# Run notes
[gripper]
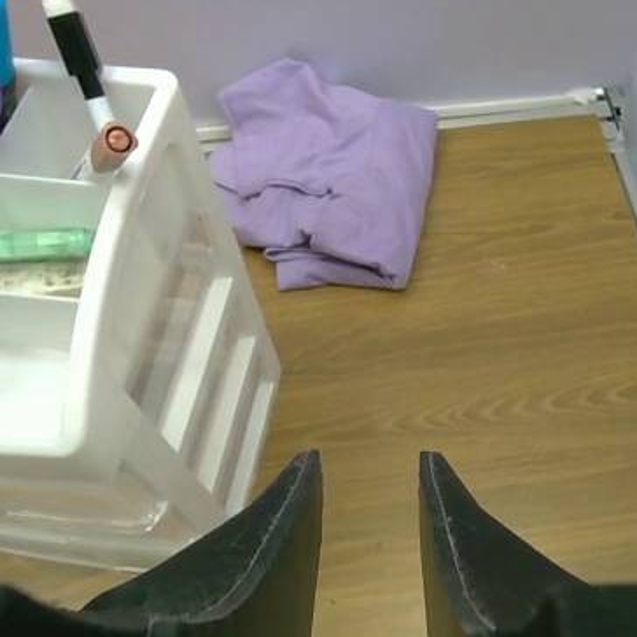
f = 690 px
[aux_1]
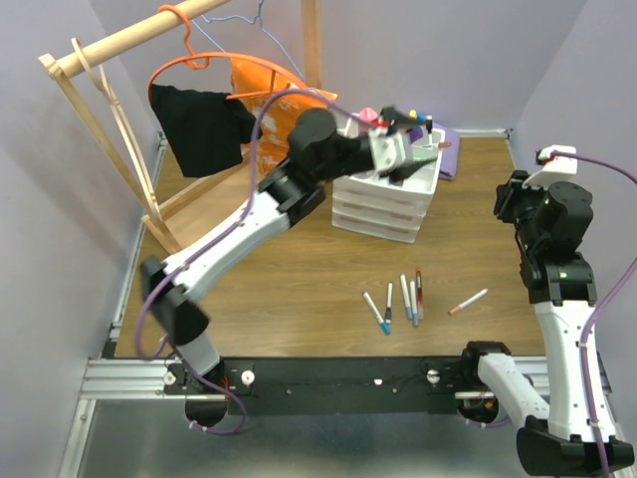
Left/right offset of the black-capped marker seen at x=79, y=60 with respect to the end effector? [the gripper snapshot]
left 12.7 cm

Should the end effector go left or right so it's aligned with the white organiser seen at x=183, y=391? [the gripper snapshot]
left

